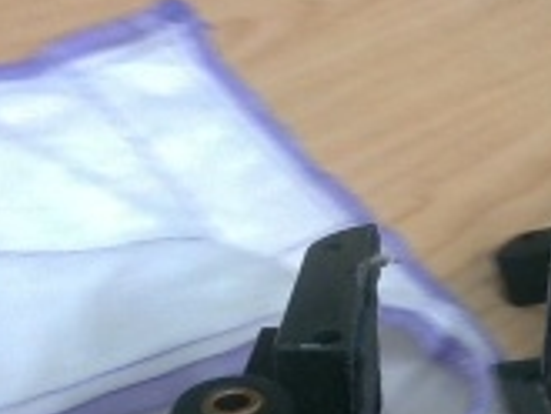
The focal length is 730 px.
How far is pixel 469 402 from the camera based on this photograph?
0.188 metres

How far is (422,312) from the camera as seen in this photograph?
0.673 feet

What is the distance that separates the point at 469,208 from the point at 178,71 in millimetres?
105

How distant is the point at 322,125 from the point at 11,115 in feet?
0.307

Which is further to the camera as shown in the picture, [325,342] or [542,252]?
[542,252]

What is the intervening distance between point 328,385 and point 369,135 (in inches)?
7.39

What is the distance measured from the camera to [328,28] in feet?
0.940

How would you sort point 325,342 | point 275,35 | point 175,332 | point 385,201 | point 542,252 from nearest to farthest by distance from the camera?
point 325,342
point 175,332
point 542,252
point 385,201
point 275,35

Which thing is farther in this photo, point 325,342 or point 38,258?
point 38,258

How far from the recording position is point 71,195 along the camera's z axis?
7.95 inches

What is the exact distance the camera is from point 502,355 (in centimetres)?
20.3

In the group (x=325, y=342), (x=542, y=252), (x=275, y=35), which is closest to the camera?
(x=325, y=342)

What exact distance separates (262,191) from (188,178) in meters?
0.021

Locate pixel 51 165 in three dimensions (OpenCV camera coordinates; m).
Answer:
(-0.058, -0.011, 0.207)

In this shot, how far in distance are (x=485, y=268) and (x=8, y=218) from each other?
0.136 metres

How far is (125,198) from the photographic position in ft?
0.674

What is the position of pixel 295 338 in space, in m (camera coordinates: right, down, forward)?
(0.002, 0.013, 0.073)

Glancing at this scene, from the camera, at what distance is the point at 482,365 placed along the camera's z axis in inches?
7.76

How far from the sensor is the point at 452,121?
10.61 inches

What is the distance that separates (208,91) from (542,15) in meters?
0.192

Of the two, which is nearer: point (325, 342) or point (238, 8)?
point (325, 342)

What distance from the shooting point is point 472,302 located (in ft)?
0.700

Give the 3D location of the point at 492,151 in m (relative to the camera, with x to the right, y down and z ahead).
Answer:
(0.081, -0.021, 0.264)
